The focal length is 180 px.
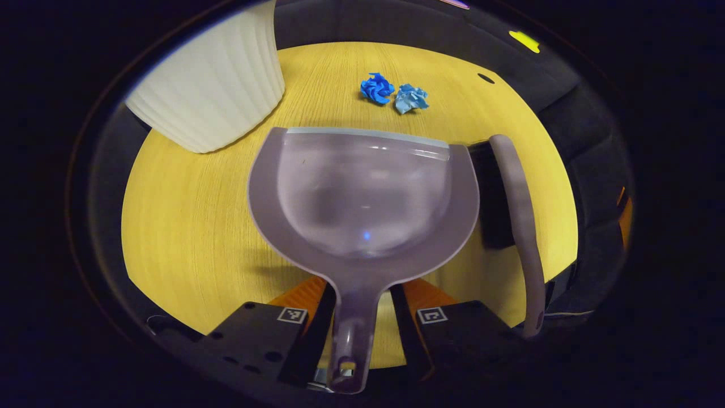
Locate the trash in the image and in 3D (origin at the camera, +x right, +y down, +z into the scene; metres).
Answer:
(412, 98), at (0.057, -0.140, 0.166)

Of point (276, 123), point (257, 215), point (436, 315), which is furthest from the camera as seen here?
point (276, 123)

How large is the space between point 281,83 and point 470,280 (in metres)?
0.34

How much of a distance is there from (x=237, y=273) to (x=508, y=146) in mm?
305

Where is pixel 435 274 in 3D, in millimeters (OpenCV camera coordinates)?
(69, 70, 147)

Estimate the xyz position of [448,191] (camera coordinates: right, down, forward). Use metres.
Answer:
(0.081, -0.017, 0.153)

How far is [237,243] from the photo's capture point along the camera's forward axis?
141 millimetres

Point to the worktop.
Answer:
[186,216]

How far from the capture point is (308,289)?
10.3 cm

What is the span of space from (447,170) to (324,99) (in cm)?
17.7

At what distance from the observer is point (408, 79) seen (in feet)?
0.69

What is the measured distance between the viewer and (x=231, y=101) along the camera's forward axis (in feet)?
0.38

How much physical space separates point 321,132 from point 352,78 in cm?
14.9

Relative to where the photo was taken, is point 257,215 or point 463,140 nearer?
point 257,215

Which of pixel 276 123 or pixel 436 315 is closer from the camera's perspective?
pixel 436 315

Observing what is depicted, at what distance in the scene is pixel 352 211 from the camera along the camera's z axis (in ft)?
0.49

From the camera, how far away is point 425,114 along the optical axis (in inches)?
7.52

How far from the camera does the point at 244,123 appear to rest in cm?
15.2

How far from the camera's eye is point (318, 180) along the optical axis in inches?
6.04

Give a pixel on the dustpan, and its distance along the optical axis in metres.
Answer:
(362, 192), 0.154 metres

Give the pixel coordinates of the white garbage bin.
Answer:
[216, 85]
